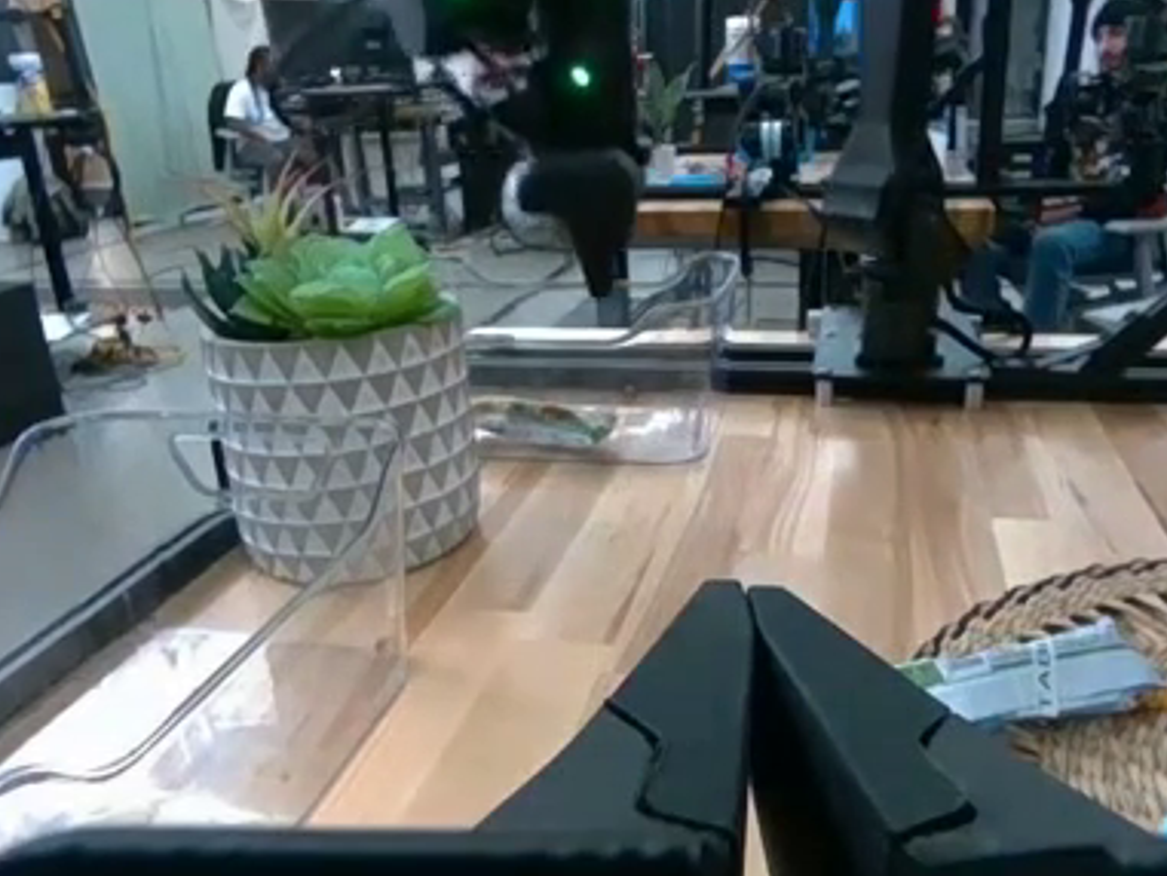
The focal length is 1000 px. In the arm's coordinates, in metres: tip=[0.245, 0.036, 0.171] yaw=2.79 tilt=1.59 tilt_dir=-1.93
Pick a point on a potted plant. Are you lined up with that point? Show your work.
Potted plant: pixel (332, 320)
Where the gripper would land if lowered vertically: below the image
Error right in the image ≈ -0.168 m
Error up in the image ≈ 0.363 m
Image right, in the arm's axes = (cos(yaw), sin(yaw)) = (cos(2.79), sin(2.79)) = (-0.939, 0.344)
Image up, in the arm's axes = (-sin(yaw), cos(yaw)) = (-0.344, -0.939)
Move = error right · image right + error up · image up = -0.168 · (-0.939, 0.344) + 0.363 · (-0.344, -0.939) = (0.033, -0.399) m
Target = tip + move = (0.245, 0.036) + (0.033, -0.399) = (0.278, -0.363) m
Distance to move = √(0.033² + (-0.399)²) = 0.400 m
Lined up (within 0.02 m)? 0.400 ≥ 0.02, so no
